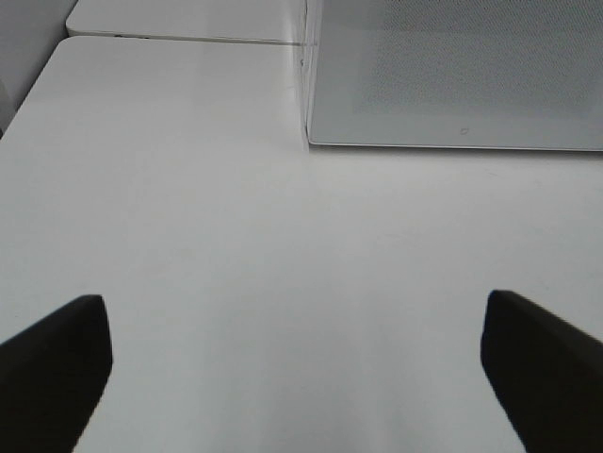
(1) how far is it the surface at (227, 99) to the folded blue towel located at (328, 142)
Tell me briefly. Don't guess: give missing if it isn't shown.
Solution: missing
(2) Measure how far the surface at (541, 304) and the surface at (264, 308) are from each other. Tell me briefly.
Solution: Roughly 245 mm in a straight line.
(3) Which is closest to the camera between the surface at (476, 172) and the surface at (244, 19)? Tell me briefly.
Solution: The surface at (476, 172) is closest.
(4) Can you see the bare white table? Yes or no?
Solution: Yes.
